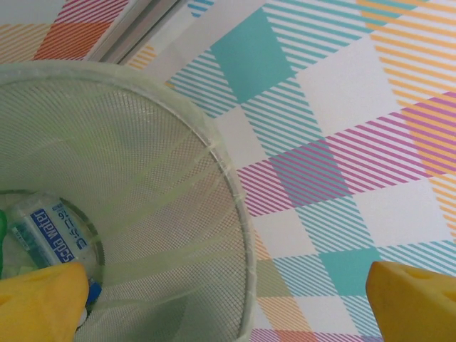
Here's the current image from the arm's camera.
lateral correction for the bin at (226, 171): right: 0.3 centimetres
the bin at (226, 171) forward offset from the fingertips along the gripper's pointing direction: 18.4 centimetres
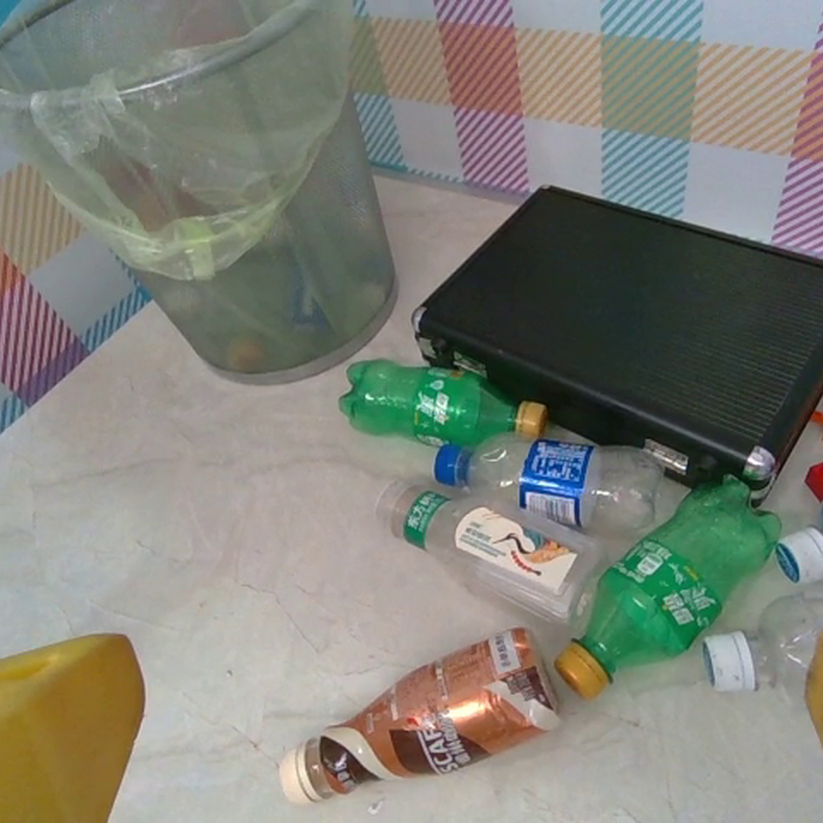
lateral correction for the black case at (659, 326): right: 14.2 centimetres
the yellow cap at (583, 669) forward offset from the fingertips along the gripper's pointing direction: 20.7 centimetres
